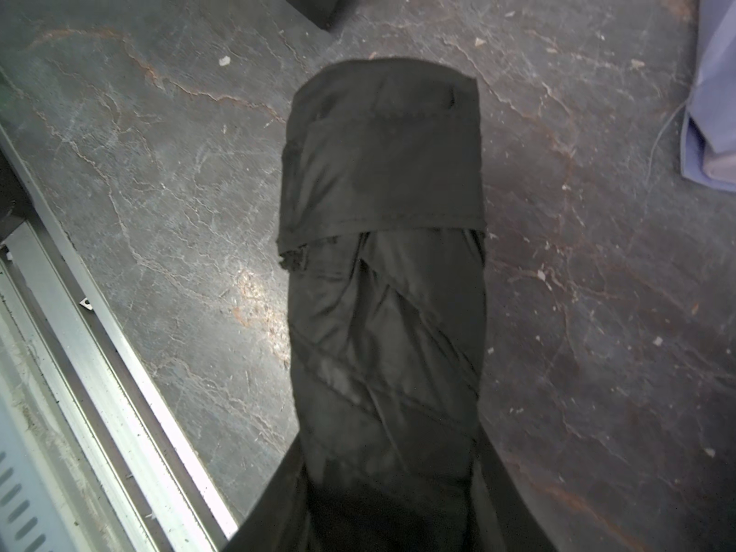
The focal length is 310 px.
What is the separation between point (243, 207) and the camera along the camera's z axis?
198 millimetres

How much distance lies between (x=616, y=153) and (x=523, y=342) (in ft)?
0.370

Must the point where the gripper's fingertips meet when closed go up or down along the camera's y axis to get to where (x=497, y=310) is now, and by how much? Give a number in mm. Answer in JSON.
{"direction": "up", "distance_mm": 30}

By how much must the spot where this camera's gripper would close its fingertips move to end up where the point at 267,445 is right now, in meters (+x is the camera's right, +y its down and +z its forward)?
(-0.062, 0.043, 0.087)

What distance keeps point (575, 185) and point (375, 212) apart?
153 millimetres

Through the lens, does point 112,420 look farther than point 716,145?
Yes

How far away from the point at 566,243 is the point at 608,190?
0.037 meters

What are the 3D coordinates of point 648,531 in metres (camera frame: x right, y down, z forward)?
(0.139, 0.118, 0.149)

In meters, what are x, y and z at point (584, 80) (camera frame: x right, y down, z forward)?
(0.127, -0.107, 0.173)

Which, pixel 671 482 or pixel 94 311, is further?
pixel 94 311

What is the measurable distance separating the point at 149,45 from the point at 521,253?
0.930 ft

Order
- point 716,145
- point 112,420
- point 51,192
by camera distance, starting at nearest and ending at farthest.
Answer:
1. point 716,145
2. point 112,420
3. point 51,192

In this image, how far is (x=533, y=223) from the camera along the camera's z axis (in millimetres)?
170

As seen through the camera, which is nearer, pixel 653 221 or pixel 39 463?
pixel 653 221

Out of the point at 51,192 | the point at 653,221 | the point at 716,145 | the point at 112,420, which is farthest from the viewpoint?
the point at 51,192

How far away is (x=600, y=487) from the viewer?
0.506ft

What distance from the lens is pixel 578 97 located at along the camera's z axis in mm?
172

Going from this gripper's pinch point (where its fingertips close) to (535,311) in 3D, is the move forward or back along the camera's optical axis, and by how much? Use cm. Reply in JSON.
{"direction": "forward", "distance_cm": 7.0}

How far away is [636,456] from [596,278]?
8.5 centimetres

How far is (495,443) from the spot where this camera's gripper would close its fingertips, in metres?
0.099

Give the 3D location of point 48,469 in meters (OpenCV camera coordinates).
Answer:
(-0.195, 0.110, 0.201)

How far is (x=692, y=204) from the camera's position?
158 mm

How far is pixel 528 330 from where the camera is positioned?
16.6 cm

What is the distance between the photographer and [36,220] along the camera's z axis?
0.222 m

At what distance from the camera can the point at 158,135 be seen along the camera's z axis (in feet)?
0.698

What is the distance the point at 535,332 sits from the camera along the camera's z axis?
0.165 m

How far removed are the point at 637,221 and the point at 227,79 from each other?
0.868 feet
